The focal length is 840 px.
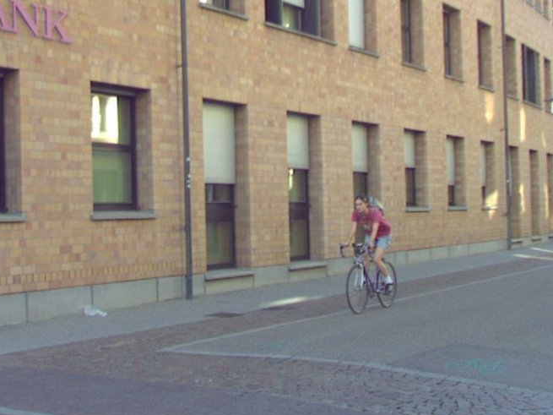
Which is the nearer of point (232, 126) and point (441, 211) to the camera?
point (232, 126)

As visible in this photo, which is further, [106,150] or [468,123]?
[468,123]

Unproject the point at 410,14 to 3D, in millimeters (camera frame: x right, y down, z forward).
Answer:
(3601, -5187, 24595)

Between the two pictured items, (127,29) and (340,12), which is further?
(340,12)

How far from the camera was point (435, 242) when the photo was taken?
81.0 feet

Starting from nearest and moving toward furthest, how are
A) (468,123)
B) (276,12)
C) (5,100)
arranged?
(5,100)
(276,12)
(468,123)

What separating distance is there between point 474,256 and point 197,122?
14341 millimetres

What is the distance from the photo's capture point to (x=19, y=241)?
11.5m

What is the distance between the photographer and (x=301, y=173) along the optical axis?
19536 mm

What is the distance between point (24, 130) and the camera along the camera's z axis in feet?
38.0

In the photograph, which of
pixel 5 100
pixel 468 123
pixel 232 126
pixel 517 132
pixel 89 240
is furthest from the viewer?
pixel 517 132

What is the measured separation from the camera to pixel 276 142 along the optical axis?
17.6 metres

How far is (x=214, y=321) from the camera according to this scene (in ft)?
40.3

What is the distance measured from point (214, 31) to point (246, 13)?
1.33m

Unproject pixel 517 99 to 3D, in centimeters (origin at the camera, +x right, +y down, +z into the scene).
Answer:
(820, -369, 3198)

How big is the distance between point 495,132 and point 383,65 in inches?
340

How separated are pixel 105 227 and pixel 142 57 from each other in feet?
9.56

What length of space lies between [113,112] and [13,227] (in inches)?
137

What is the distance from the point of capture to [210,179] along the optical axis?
52.8ft

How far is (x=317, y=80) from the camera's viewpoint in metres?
19.2

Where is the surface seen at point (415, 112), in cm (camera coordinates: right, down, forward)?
(360, -247, 2376)

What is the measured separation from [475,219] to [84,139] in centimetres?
1737

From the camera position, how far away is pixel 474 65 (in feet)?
92.1
